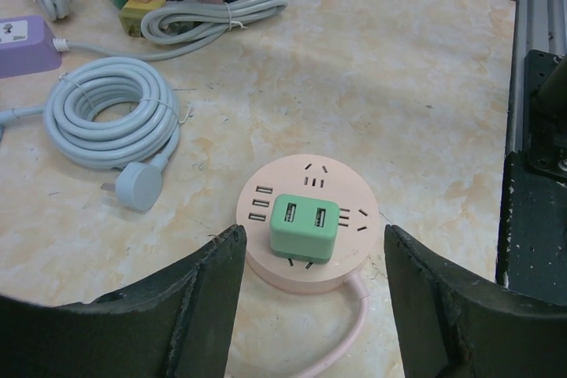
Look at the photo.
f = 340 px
### What left-right shift would put the TCP in line with the purple power strip at (15, 51)? A rough figure will do.
Left 288 mm

### How far does the green plug at (305, 216) sit to either side of the jaws? A rough figure will do.
Left 5 mm

### Determine if the end effector, advanced 80 mm along its pointing direction, would still be short of the green plug at (305, 216).
No

### What is the depth gap between the gripper fingertips and the purple power strip at (15, 51), along the approach direction only? A rough figure will do.
~228 mm

